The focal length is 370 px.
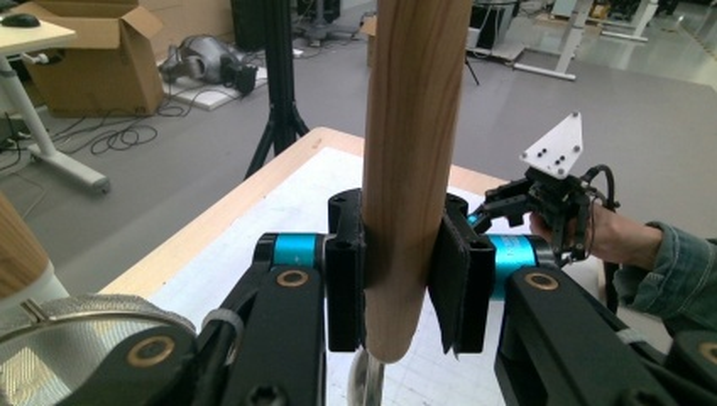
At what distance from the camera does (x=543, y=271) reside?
0.074 m

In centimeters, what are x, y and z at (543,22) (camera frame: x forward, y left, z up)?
(382.3, -195.9, 187.7)

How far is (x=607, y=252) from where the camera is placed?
1.356 feet

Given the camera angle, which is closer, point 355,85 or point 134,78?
point 134,78

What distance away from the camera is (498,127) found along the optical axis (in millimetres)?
2316

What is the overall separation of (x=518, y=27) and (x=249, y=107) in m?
3.116

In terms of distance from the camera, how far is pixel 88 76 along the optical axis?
1910 mm

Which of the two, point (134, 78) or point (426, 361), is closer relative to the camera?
point (426, 361)

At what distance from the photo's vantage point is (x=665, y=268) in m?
0.398

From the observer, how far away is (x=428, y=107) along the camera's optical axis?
0.074m

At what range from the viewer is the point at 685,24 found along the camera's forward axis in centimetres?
476.5

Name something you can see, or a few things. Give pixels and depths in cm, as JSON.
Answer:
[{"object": "handle", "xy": [415, 159], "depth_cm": 7.8}]

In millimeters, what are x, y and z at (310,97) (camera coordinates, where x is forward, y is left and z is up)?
(2481, 320, 704)

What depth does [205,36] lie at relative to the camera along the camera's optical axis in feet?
7.888

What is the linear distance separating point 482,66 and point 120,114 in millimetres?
2832

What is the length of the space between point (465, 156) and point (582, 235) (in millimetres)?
1682

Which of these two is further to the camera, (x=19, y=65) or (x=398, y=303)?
(x=19, y=65)

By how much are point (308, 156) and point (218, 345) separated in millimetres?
677
